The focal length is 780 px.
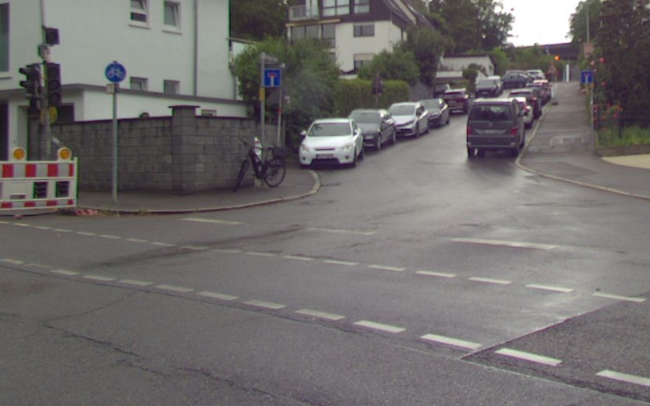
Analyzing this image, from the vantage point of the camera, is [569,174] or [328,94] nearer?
[569,174]

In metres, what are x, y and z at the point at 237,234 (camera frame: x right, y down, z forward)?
(-1.30, 0.45, 12.49)

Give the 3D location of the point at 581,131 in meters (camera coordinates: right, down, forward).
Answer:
(12.17, -3.22, 35.72)

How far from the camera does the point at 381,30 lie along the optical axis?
67.5 m

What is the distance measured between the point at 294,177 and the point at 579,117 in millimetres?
24701

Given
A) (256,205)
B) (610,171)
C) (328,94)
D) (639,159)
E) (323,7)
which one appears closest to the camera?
(256,205)

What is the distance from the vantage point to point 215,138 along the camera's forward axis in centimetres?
1857

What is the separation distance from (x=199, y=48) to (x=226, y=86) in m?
1.94

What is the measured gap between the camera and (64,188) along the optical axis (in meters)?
18.7

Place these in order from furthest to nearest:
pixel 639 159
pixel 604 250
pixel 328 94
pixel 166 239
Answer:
pixel 328 94
pixel 639 159
pixel 166 239
pixel 604 250

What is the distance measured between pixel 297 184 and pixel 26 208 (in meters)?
7.23

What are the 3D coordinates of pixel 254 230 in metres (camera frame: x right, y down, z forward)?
(-1.09, 0.40, 13.04)

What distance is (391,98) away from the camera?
42.1 metres

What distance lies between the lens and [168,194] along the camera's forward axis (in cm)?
1838

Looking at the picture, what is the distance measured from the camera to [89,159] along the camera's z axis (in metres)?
20.4

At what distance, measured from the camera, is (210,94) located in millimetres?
31162

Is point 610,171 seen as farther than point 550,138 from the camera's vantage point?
No

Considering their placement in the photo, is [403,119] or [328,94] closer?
[328,94]

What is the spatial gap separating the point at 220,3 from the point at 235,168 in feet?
46.6

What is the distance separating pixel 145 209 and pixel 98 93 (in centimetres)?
816

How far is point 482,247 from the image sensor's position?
969 cm

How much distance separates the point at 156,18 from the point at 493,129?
12.8m

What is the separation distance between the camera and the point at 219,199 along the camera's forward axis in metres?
17.4
